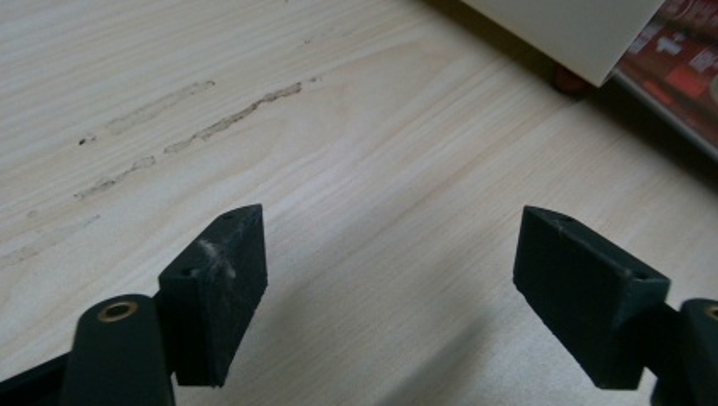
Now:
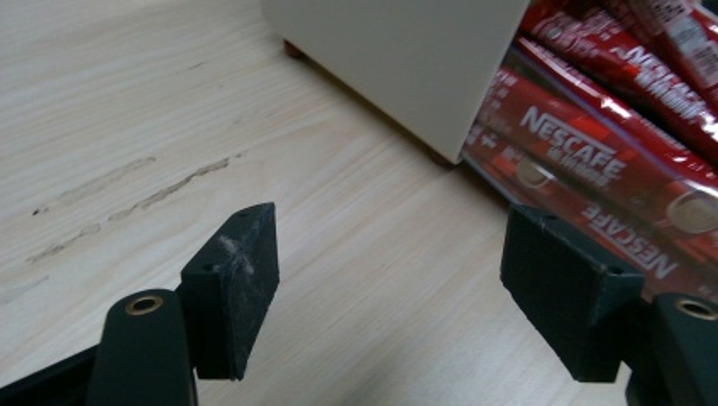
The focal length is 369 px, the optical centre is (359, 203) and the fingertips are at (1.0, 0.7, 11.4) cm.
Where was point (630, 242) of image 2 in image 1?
out of view
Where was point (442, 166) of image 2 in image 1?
[568, 95]
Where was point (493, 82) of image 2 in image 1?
out of view
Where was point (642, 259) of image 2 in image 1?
out of view
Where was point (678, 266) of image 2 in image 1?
out of view
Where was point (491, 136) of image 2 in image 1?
[675, 37]
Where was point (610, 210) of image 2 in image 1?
out of view
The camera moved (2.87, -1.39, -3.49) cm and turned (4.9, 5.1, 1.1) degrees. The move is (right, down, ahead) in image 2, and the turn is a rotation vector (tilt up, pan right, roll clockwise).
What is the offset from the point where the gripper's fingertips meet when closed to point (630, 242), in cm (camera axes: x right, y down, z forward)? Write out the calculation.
Match in image 1: out of view, so can't triangulate
Estimated depth ~ 13.9 cm
Right of the camera ~ 10.4 cm
Down from the camera ~ 1.5 cm
From the fingertips = (right, down, depth) - fingertips = (10.4, 1.5, 13.9) - (1.0, 0.7, 11.4) = (9.4, 0.8, 2.5) cm
Between the fingers? no
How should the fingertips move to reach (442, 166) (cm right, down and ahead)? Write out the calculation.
Match in image 1: (568, 95)
Lens distortion: small
With the camera's turn undone = (568, 95) rotated by (-4.9, -5.1, -1.1) degrees = (521, 129)
Parallax in x = 521 - 442 = 79 px
Pixels from centre = 521 - 359 = 162 px
Depth = (focal length * move right - pixels from centre * move ahead) / parallax = (369 * 2.87 - 162 * (-3.49)) / 79 = (1059.03 - (-565.38)) / 79 = 1624.41 / 79 = 20.6 cm
Right of the camera = (x - centre x) * depth / focal length = (442 - 359) * 20.6 / 369 = 4.6 cm
Down from the camera = (y - centre y) * depth / focal length = (166 - 203) * 20.6 / 369 = -2.1 cm
From the fingertips = (right, down, depth) - fingertips = (4.6, -2.1, 20.6) - (1.0, 0.7, 11.4) = (3.6, -2.8, 9.2) cm
Between the fingers? no
